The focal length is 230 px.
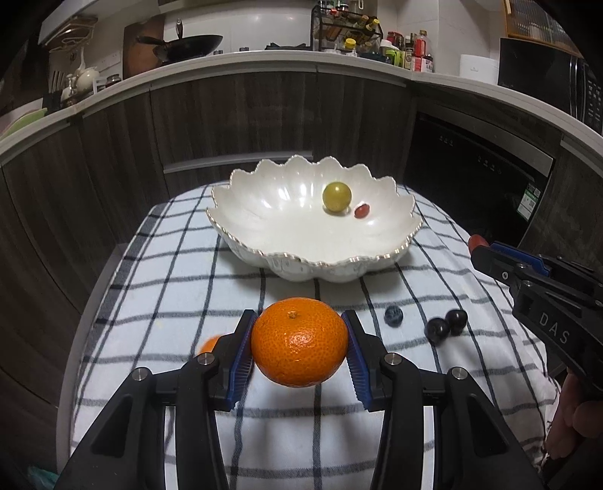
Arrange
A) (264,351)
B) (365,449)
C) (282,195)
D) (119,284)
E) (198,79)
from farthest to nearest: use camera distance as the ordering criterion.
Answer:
(198,79) > (282,195) > (119,284) > (365,449) > (264,351)

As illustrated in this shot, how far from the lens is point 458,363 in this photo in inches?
7.12

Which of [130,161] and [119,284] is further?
[130,161]

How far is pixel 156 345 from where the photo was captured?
192mm

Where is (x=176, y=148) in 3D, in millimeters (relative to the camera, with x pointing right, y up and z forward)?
(-452, 400, 702)

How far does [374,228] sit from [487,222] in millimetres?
445

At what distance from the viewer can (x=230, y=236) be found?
214 mm

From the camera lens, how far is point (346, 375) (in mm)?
185

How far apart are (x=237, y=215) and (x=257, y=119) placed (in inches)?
22.20

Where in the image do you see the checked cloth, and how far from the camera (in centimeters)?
[181, 287], 25.3 centimeters

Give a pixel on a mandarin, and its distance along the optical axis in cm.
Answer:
(300,341), 9.0 cm

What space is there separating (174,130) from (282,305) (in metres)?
0.849

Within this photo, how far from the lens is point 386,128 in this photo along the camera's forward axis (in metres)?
0.773

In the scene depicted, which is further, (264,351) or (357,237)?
(357,237)

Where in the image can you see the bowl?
(264, 249)

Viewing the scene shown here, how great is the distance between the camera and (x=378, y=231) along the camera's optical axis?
1.087 feet

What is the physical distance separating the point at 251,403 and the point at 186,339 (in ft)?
0.305

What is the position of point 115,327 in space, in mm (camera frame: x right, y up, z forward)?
(-212, -82, 197)

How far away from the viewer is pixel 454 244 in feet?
1.066

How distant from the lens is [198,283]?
0.259 metres
